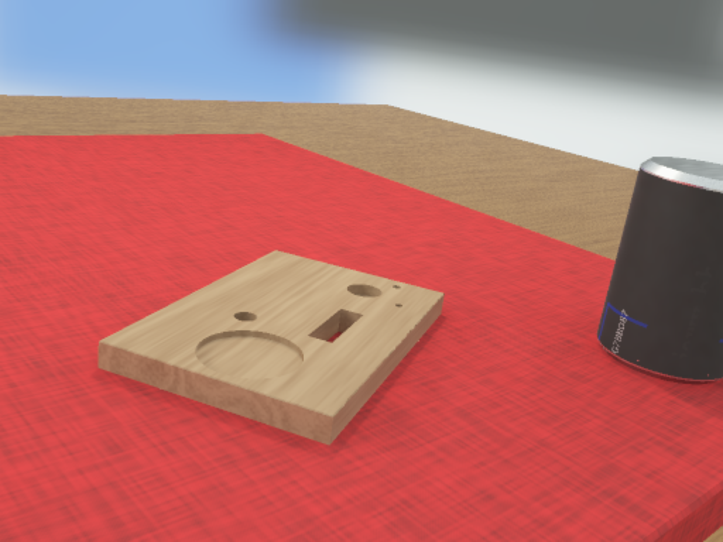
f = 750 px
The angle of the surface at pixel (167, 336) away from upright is 90 degrees.
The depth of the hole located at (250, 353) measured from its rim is 3 millimetres.
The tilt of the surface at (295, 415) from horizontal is 90 degrees.
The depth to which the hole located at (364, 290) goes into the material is 6 millimetres.
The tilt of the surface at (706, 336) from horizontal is 90 degrees.
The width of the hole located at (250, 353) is 49 millimetres.
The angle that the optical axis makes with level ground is 19 degrees.
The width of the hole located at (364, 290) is 20 millimetres.
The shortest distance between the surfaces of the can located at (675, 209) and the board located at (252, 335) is 91 millimetres.
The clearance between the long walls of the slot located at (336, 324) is 13 millimetres.
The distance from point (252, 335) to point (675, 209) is 221 millimetres.
